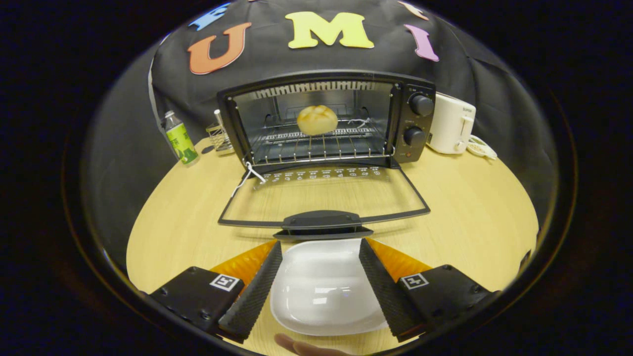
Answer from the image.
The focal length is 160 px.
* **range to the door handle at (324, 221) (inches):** 6.2
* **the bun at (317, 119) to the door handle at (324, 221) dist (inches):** 7.0
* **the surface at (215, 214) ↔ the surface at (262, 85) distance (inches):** 9.4
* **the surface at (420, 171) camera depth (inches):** 10.8
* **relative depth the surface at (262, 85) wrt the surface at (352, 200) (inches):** -2.7
